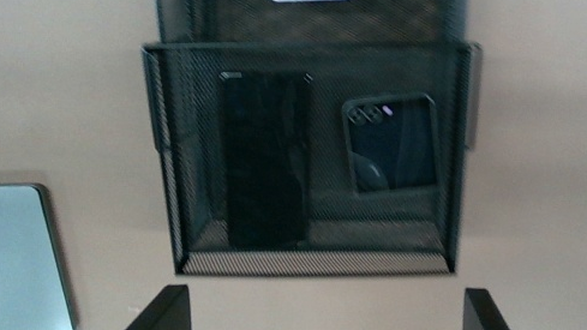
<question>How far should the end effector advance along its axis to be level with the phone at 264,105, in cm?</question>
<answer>22.1 cm from the fingertips.</answer>
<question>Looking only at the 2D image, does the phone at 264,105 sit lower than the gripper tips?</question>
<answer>No.</answer>
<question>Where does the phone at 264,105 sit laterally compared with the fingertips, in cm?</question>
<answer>Roughly 6.6 cm to the left.</answer>
